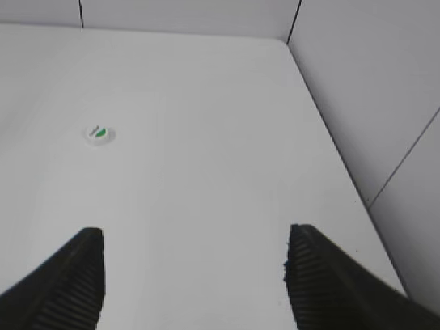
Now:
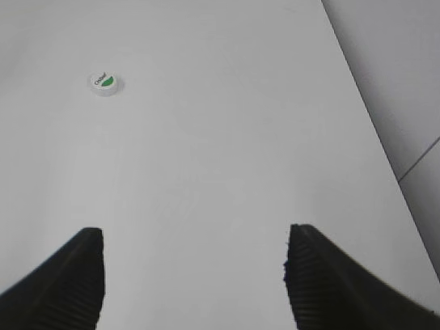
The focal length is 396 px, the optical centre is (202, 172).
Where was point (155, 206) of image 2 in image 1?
[148, 243]
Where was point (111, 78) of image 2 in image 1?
[103, 129]
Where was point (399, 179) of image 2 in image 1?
[368, 206]
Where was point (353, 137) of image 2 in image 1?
[324, 170]
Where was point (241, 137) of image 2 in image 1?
[223, 176]
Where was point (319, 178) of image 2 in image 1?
[294, 209]
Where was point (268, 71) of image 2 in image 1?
[246, 115]
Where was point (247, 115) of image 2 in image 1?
[227, 156]
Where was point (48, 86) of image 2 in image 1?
[48, 139]
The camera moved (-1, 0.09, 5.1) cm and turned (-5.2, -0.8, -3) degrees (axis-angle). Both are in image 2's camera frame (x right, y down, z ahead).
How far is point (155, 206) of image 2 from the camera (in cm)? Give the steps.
Same point in image 1: (148, 243)
Lens distortion: small
With the camera's turn undone = (148, 243) rotated by (5.2, 0.8, 3) degrees = (152, 204)
Parallax in x = 152 − 155 = -3 px, too small to triangulate
Depth by eye ≈ 39.7 cm
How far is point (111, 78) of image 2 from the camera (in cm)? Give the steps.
Same point in image 1: (103, 129)
Lens distortion: small
With the camera's turn undone = (103, 129) rotated by (5.2, 0.8, 3) degrees = (111, 87)
Parallax in y = 87 − 78 = 9 px, too small to triangulate
Depth by eye ≈ 47.8 cm
